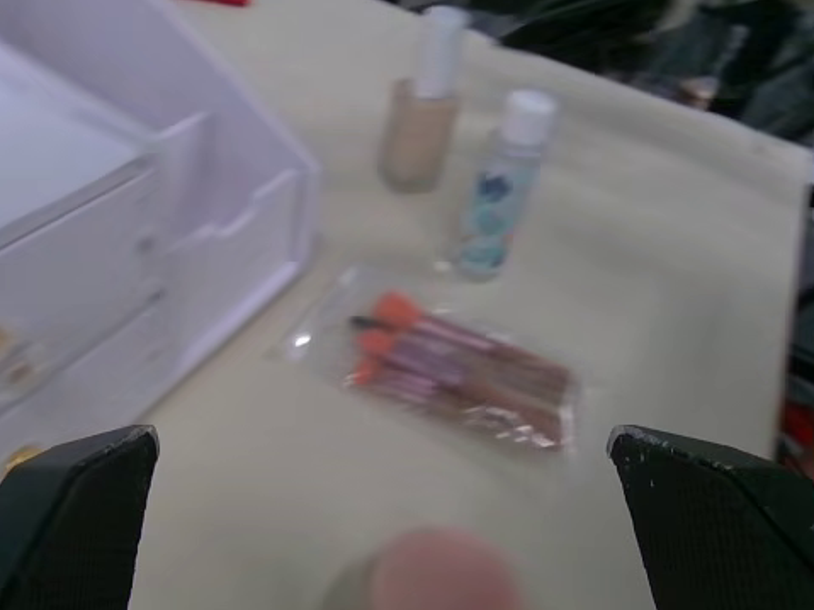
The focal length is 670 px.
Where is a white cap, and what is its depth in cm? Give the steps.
Position in the image: (446, 22)
Edge pixels: (418, 50), (460, 56)
Span in pixels = sqrt((460 - 418)**2 + (56 - 50)**2) = 42 px
Real span ~ 2.6 cm
Distance from the camera = focal length * real span / span in pixels = 670 * 2.6 / 42 = 41.5 cm
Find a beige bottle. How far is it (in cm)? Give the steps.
Position in the image: (418, 129)
Edge pixels: (392, 92), (457, 106)
Span in pixels = sqrt((457 - 392)**2 + (106 - 92)**2) = 66 px
Real span ~ 4.2 cm
Distance from the camera = focal length * real span / span in pixels = 670 * 4.2 / 66 = 42.6 cm
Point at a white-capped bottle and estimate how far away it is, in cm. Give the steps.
Position in the image: (490, 218)
Edge pixels: (469, 275), (538, 92)
Span in pixels = sqrt((538 - 469)**2 + (275 - 92)**2) = 196 px
Real span ~ 10.3 cm
Distance from the camera = focal length * real span / span in pixels = 670 * 10.3 / 196 = 35.2 cm
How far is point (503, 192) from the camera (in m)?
0.351
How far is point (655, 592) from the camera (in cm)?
8.8
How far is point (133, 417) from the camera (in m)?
0.265
